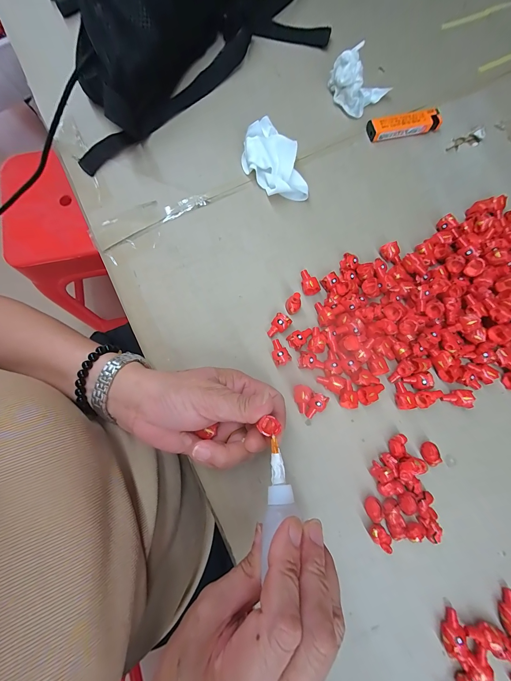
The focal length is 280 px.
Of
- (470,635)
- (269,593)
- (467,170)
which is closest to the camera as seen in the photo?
(269,593)

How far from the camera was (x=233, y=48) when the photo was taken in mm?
331

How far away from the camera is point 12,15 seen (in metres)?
0.456

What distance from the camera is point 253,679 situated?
11.8cm

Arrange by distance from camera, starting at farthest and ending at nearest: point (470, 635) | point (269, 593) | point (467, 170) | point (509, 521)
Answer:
point (467, 170) → point (509, 521) → point (470, 635) → point (269, 593)

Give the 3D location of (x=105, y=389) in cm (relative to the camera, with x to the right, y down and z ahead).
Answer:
(-12.5, 4.1, 23.1)

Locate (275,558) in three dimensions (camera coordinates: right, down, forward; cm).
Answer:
(1.0, 11.5, 14.6)

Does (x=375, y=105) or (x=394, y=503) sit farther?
(x=375, y=105)

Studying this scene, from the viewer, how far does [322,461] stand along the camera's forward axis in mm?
257

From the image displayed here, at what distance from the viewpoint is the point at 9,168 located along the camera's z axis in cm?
61.1

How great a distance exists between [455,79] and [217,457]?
1.717 ft

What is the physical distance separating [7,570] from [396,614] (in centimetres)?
29.1

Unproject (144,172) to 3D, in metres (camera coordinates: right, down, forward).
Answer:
(-0.124, -0.188, 0.310)

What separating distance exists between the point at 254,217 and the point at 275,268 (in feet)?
0.204

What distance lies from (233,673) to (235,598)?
0.037 metres

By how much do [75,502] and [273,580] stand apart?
0.474ft

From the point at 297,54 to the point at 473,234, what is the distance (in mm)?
306

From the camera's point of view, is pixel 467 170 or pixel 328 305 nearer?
pixel 328 305

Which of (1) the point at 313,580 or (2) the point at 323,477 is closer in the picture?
(1) the point at 313,580

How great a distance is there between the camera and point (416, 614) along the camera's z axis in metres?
0.236

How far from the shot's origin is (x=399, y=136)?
1.047 ft

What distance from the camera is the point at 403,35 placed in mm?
355

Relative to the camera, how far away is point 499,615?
0.232m
